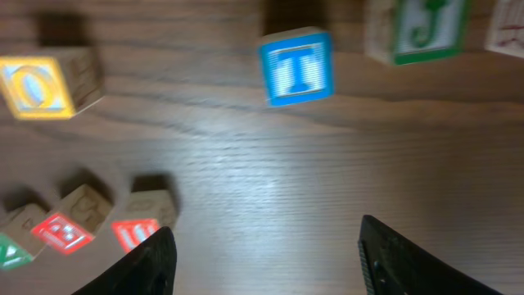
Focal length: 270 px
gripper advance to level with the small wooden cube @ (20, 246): 0.064m
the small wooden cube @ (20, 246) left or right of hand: left
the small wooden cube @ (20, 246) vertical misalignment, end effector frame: down 0.067m
